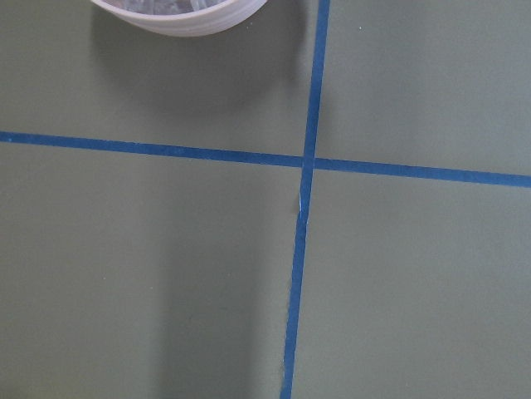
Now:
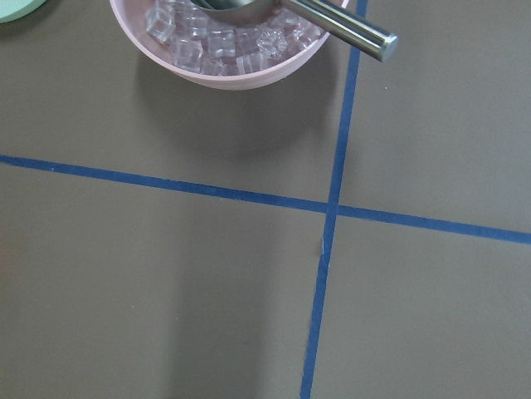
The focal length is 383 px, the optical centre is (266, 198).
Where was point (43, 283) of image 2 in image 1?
[10, 260]
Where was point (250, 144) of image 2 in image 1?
[218, 98]
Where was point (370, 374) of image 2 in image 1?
[356, 332]
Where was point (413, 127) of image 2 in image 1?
[391, 69]
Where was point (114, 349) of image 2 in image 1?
[90, 323]
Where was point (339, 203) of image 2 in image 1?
[316, 156]
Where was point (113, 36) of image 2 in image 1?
out of view
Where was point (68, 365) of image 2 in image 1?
[43, 342]
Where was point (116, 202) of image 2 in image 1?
[79, 170]
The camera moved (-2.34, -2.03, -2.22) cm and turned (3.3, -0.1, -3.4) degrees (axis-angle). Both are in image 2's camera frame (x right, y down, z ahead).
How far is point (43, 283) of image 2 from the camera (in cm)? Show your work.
Same point in image 1: (10, 260)
Lens distortion: small
Corrected for the turn = (10, 260) rotated by (-3.3, 0.1, 3.4) degrees = (5, 267)
Parallax in x = 5 - 43 = -38 px
Pixels from centre = 5 - 266 = -261 px
Depth = (focal length * move right - pixels from centre * move ahead) / parallax = (383 * (-2.34) - (-261) * (-2.22)) / (-38) = (-896.22 - 579.42) / (-38) = -1475.64 / (-38) = 38.8 cm
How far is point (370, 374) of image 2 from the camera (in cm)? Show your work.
Same point in image 1: (356, 332)
Lens distortion: small
Corrected for the turn = (356, 332) rotated by (-3.3, 0.1, 3.4) degrees = (350, 363)
Parallax in x = 350 - 370 = -20 px
Pixels from centre = 350 - 266 = 84 px
Depth = (focal length * move right - pixels from centre * move ahead) / parallax = (383 * (-2.34) - 84 * (-2.22)) / (-20) = (-896.22 - (-186.48)) / (-20) = -709.74 / (-20) = 35.5 cm
